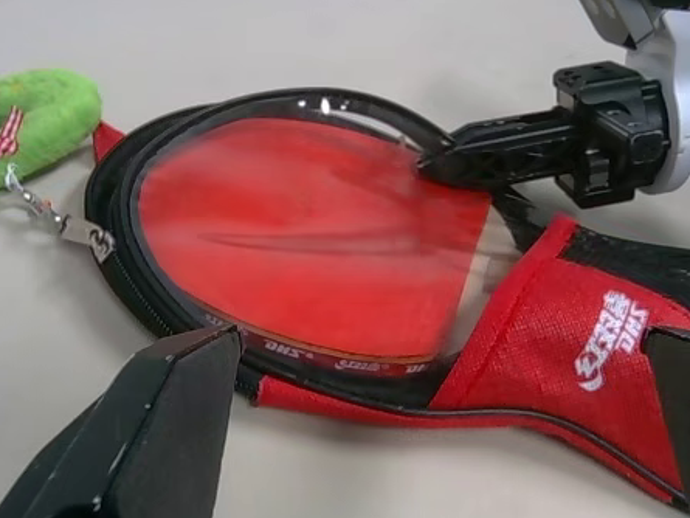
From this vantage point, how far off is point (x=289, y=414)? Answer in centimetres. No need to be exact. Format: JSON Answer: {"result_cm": 20}
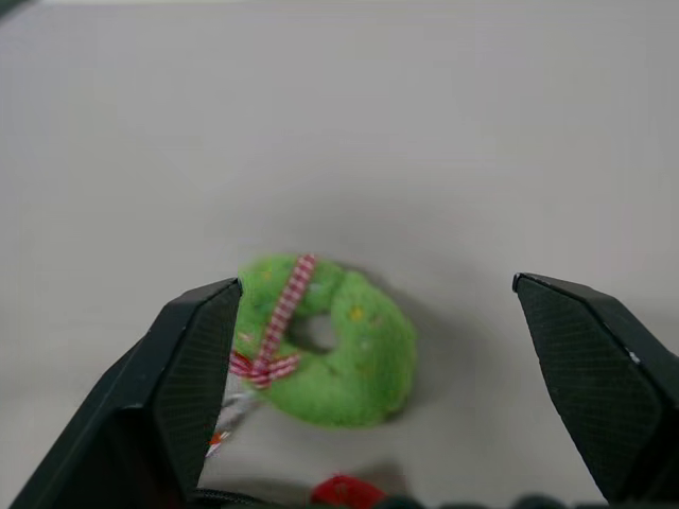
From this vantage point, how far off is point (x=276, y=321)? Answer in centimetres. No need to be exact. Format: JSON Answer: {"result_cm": 16}
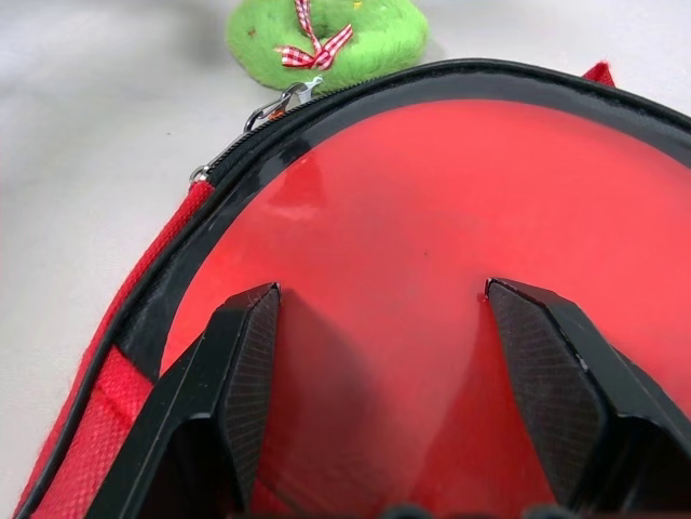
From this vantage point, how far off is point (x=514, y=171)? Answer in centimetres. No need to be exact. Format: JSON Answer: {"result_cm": 13}
